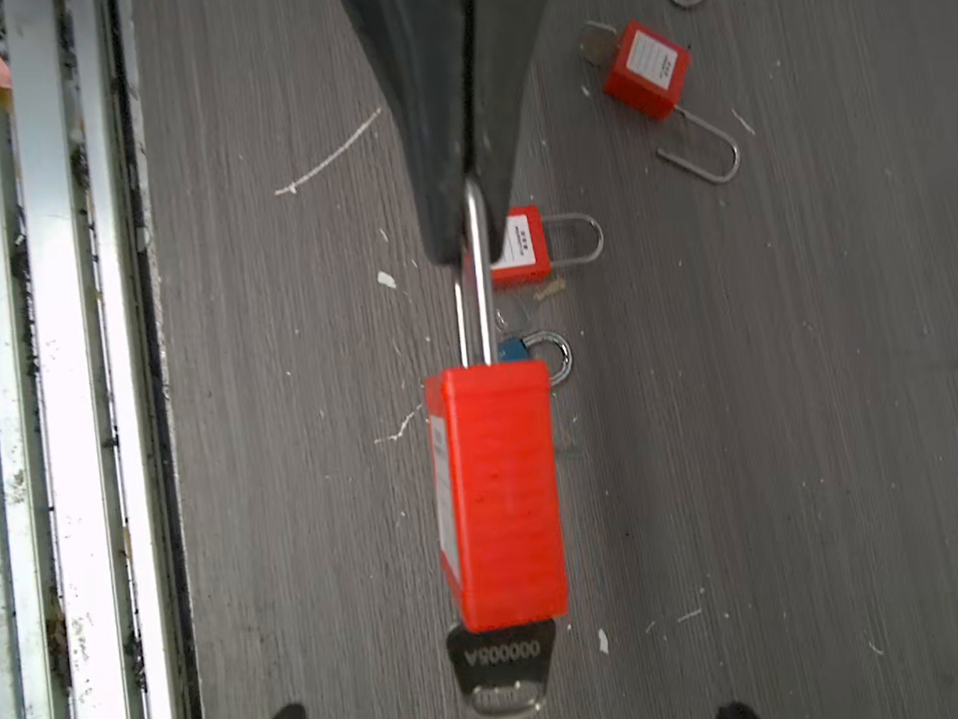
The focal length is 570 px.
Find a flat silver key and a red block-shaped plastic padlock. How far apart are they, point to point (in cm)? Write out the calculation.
Flat silver key: at (502, 673), depth ≈ 11.0 cm
Red block-shaped plastic padlock: at (502, 501), depth ≈ 10.3 cm
Difference across the image ≈ 3.3 cm
Depth difference = 11.0 - 10.3 = 0.7 cm
Straight-line distance = √(difference across the image² + depth difference²) = √(3.3² + 0.7²) = 3.4 cm
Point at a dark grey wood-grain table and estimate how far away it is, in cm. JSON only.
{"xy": [839, 423], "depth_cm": 38.6}
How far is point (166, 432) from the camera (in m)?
0.29
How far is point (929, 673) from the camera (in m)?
0.38
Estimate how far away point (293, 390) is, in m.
0.30
